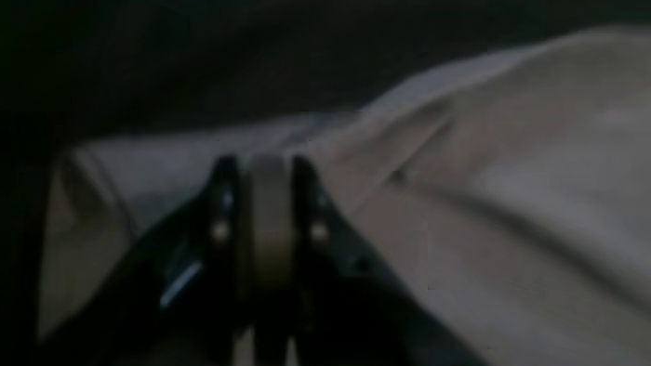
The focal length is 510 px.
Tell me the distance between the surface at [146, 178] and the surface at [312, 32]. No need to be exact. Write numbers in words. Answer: eighty-seven millimetres
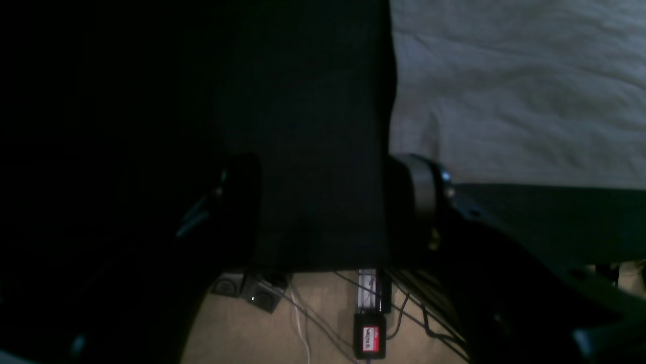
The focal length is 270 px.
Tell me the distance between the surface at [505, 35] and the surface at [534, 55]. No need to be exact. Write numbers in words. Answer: twenty-seven millimetres
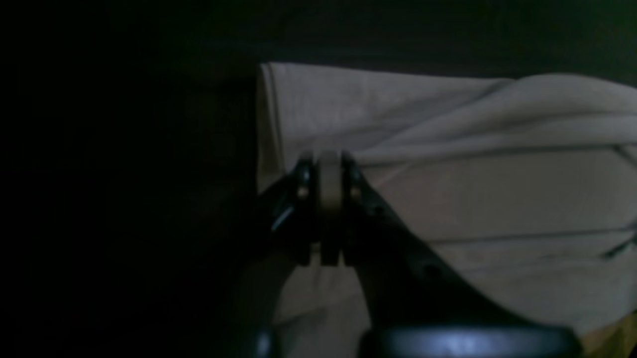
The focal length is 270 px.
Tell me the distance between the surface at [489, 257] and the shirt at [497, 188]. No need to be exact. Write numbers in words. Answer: fifty-three millimetres
